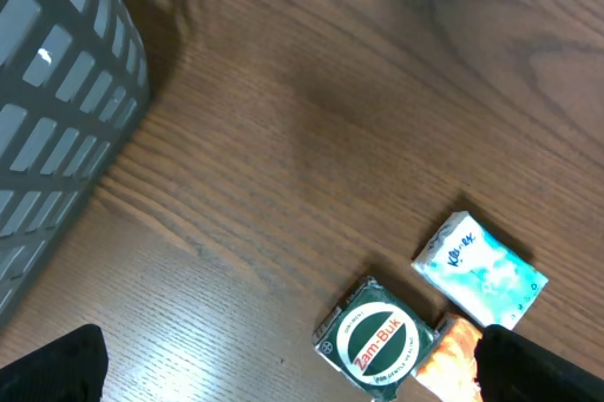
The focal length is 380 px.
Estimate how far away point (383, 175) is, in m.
0.289
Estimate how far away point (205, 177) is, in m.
0.286
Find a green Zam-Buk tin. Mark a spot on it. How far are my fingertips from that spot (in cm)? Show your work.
Where the fingertips would meet: pixel (284, 348), depth ≈ 9.5 cm
Green Zam-Buk tin: pixel (373, 337), depth ≈ 26.0 cm
Ahead = object depth - fingertip depth = 26.0 - 9.5 = 16.5 cm
Right of the fingertips ≈ 5.9 cm
Down from the fingertips ≈ 5.1 cm
Distance = sqrt(ahead^2 + right^2 + down^2) = sqrt(16.5^2 + 5.9^2 + 5.1^2) = 18.3 cm
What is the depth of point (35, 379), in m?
0.074
